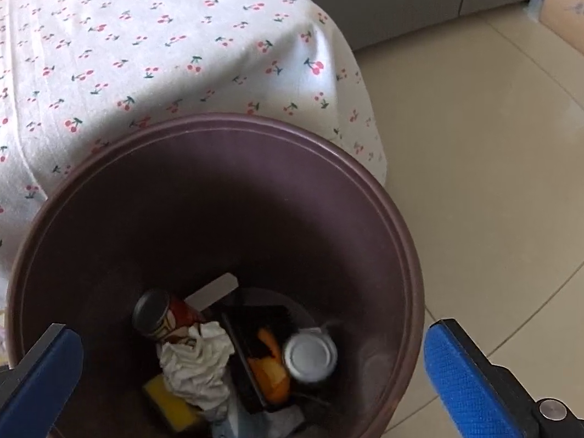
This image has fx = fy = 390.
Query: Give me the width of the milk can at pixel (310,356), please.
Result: 55mm.
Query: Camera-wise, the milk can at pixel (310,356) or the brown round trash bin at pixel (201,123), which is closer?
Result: The brown round trash bin.
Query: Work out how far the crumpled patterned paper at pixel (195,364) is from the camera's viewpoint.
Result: 347mm.
